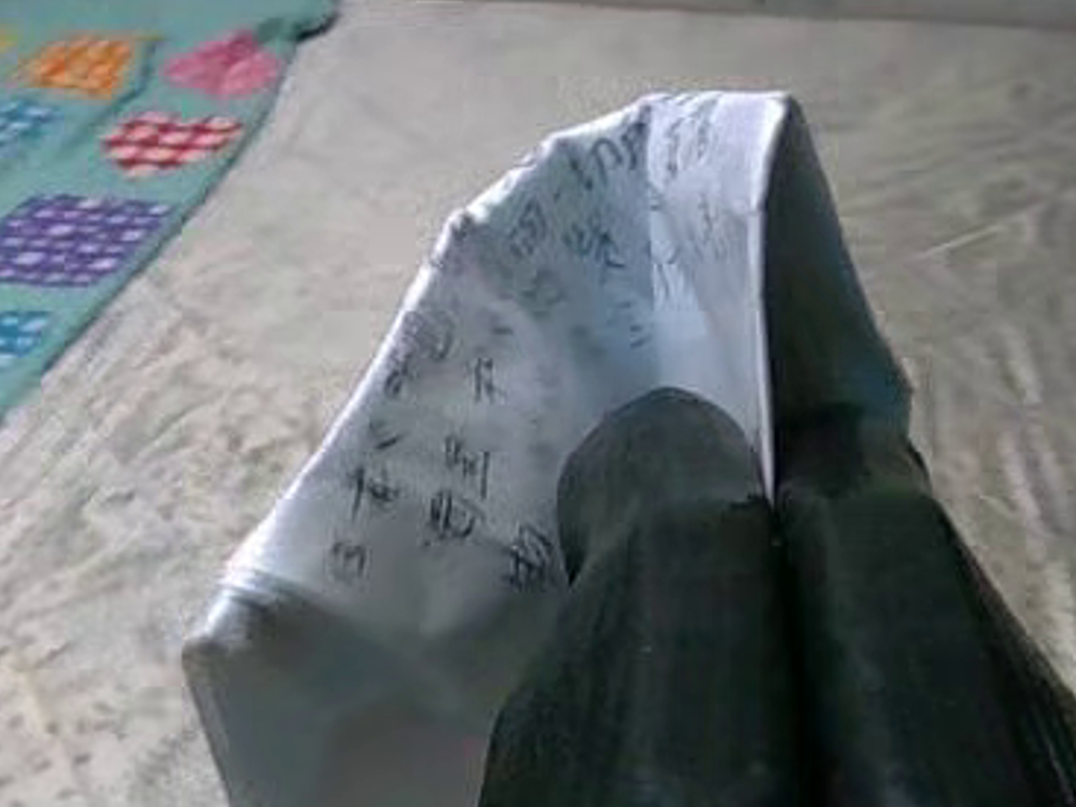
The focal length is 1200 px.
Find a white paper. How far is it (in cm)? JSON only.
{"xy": [496, 473], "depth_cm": 10.2}
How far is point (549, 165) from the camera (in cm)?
11.8
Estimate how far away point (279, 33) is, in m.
1.258
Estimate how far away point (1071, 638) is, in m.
0.611
